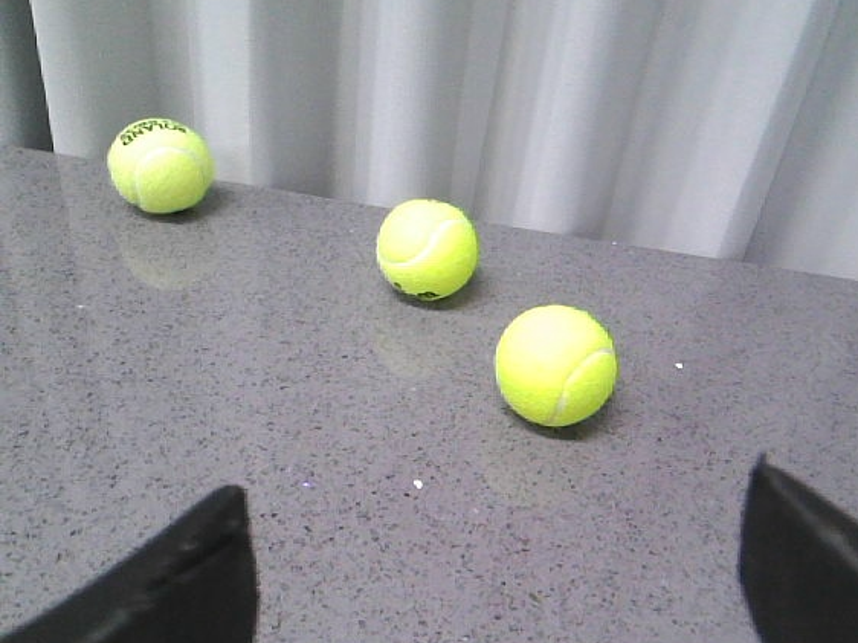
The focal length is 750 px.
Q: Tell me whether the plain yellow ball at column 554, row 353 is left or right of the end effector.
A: Right
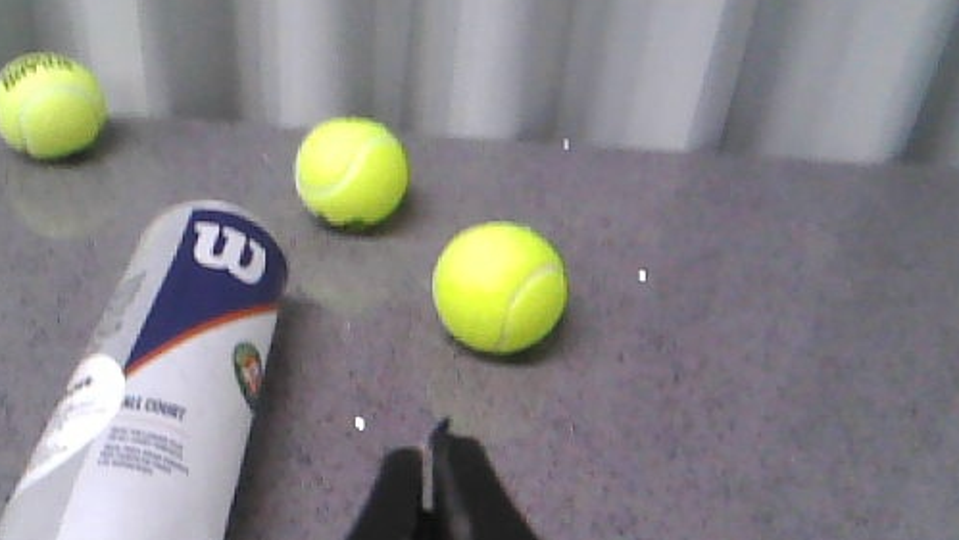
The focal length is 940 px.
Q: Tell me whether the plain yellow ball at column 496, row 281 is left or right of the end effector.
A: Right
